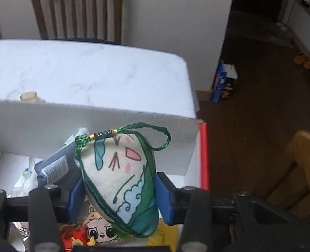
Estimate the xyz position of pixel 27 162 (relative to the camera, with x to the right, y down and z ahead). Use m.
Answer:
(-0.165, 0.048, 0.294)

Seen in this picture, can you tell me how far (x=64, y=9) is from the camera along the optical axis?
919 mm

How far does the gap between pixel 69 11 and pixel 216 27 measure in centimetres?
65.8

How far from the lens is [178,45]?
1.134m

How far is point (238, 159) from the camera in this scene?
117.3 centimetres

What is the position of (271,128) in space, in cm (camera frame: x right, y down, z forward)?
(68.5, 1.5, 135.4)

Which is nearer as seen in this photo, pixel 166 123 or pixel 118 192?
pixel 118 192

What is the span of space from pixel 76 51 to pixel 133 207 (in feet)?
1.438

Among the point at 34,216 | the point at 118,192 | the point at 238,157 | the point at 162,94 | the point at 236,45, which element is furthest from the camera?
the point at 236,45

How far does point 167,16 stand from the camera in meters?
1.014

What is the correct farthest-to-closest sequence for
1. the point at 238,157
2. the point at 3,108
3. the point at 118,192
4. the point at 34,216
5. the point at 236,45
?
the point at 236,45
the point at 238,157
the point at 3,108
the point at 118,192
the point at 34,216

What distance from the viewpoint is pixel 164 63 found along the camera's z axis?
0.488 m

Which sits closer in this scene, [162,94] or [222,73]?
[162,94]

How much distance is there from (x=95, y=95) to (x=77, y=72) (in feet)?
0.241

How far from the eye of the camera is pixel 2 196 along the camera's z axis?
76mm

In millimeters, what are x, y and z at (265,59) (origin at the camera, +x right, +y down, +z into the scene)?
(922, -537, 1866)

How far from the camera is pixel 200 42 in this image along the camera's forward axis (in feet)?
3.675

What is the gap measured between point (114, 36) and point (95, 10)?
150 mm

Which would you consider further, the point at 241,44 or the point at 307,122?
the point at 241,44

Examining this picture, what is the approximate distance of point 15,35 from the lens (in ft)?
3.275

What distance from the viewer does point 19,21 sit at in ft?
3.117

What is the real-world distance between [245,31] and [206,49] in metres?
1.198

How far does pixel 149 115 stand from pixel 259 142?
46.08 inches
